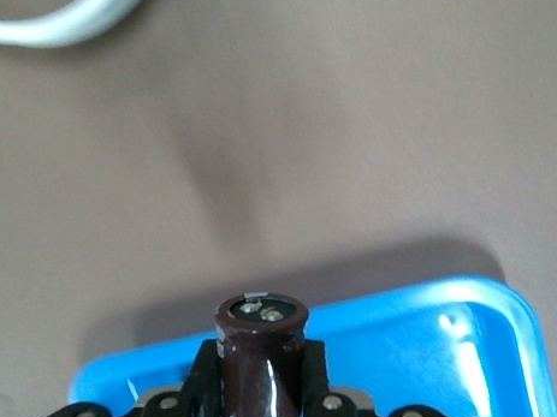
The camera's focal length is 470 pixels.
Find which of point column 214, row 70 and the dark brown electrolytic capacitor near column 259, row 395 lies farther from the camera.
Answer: Point column 214, row 70.
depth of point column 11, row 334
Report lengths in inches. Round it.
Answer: 12 inches.
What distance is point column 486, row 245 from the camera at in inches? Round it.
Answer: 10 inches.
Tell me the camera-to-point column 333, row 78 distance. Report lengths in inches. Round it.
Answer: 9 inches.
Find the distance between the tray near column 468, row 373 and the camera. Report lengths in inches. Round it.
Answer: 10 inches.
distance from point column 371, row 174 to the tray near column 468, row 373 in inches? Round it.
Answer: 5 inches.
